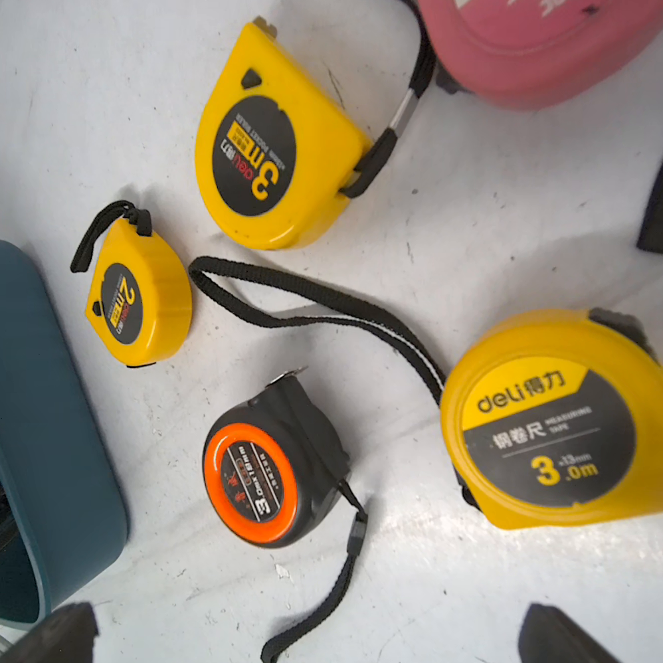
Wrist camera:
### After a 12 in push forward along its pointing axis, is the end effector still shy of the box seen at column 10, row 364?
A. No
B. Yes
A

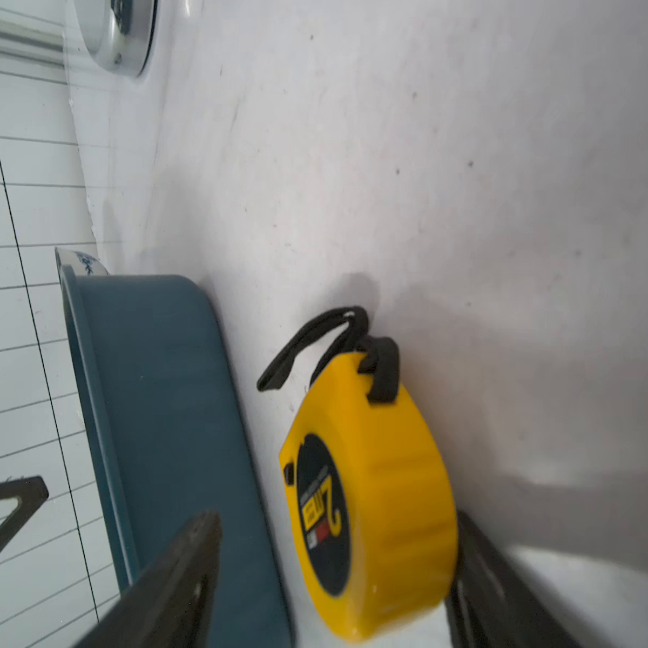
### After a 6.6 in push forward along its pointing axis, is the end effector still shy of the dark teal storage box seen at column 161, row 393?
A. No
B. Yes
A

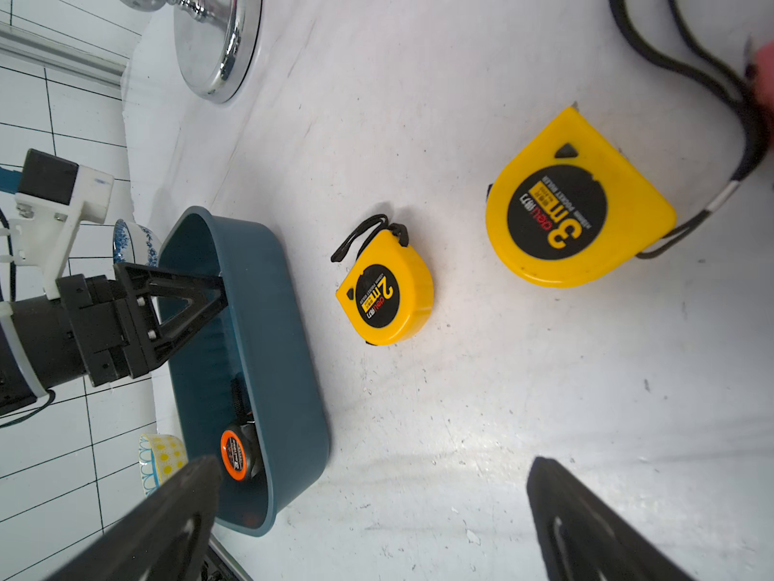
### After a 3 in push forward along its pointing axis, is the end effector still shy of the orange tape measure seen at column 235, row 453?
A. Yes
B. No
A

